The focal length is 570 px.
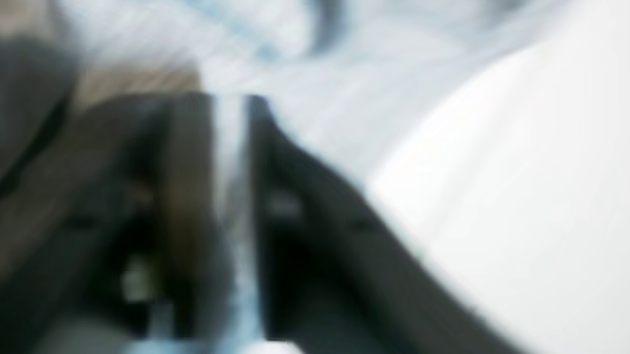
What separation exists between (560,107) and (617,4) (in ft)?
0.105

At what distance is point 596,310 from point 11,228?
0.203m

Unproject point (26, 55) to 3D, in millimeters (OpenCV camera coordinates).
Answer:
(-63, -27, 117)

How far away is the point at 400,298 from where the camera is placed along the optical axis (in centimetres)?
7.1

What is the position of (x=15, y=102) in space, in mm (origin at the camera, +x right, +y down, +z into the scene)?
(-67, -17, 118)

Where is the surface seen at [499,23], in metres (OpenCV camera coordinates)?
(0.046, -0.039, 0.155)

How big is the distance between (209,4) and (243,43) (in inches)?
0.46

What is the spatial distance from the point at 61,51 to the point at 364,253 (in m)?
0.084

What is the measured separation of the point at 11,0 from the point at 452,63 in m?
0.110

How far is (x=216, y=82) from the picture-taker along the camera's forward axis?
0.132m

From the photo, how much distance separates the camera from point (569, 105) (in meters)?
0.188

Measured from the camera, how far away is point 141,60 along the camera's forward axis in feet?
0.409

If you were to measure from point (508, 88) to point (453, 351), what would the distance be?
12.9 centimetres

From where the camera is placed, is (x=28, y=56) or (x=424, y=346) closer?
(x=424, y=346)

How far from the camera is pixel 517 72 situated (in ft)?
0.582

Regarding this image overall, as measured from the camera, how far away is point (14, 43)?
11.5cm

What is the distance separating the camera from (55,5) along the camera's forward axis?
11.5 centimetres

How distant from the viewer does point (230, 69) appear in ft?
0.432

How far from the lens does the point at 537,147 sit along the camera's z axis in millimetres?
190
